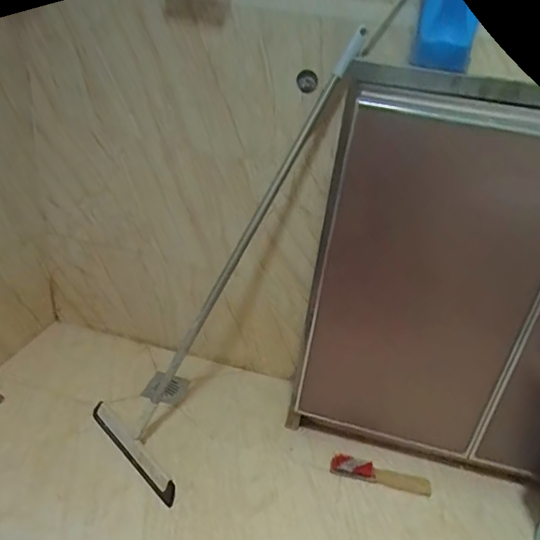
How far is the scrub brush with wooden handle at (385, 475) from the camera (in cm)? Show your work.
Edges: (330, 461), (431, 488)
Real span ≈ 22.5 cm
Apparent span = √((431 - 330)² + (488 - 461)²) = 105 px
Focal length ≈ 470 px
Distance = focal length · real span / apparent span = 470 · 22.5 / 105 = 100.7 cm
